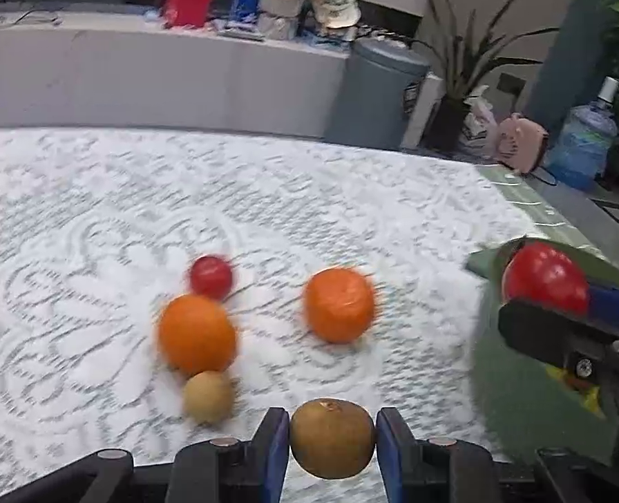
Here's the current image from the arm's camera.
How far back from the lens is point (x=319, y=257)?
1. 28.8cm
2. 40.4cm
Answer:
2
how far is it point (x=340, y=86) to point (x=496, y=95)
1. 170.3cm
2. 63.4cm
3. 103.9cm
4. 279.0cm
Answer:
3
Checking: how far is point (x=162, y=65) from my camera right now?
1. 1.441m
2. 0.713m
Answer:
1
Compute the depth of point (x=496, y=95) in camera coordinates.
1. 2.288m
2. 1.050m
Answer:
1
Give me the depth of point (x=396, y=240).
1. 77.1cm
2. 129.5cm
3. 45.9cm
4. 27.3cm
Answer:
3
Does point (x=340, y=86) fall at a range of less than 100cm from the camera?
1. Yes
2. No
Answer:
2
